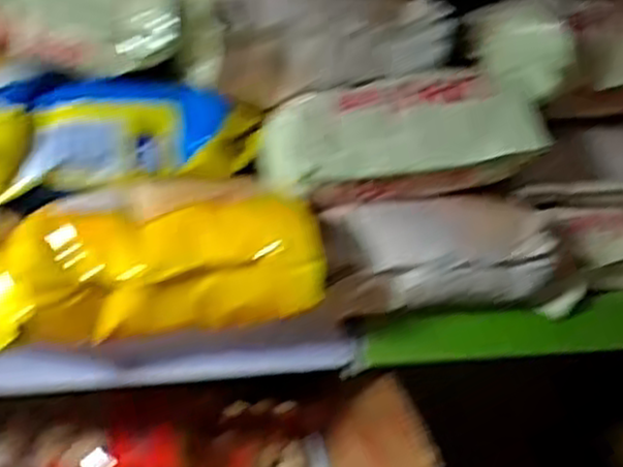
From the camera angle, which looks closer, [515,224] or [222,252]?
[222,252]

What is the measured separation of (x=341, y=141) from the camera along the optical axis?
51.0 centimetres

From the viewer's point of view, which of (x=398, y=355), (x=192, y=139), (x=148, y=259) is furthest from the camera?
(x=398, y=355)

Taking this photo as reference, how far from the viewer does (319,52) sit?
526mm

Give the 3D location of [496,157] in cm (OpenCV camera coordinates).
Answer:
(12.1, -5.0, 52.3)

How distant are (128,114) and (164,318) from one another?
0.131 metres

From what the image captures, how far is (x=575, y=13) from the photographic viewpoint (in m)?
0.540

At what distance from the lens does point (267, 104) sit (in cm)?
53.8

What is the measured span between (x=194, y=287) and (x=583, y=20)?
313 millimetres

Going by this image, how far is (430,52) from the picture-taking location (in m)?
0.542

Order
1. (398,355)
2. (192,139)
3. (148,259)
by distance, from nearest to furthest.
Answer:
1. (148,259)
2. (192,139)
3. (398,355)

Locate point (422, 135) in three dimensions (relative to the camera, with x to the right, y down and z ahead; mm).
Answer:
(72, -64, 523)

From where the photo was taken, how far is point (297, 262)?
475 millimetres

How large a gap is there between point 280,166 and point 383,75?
9.3 centimetres

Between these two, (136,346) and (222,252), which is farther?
(136,346)

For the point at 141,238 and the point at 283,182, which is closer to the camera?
the point at 141,238

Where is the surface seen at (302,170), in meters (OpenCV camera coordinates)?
(-0.006, -0.040, 0.511)

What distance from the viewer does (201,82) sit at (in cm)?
51.4

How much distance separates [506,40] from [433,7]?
0.056 m

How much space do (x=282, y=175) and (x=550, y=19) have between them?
8.17 inches

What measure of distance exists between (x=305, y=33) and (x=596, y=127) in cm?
25.6

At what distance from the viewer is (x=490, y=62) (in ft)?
1.794

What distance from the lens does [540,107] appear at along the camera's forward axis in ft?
1.719
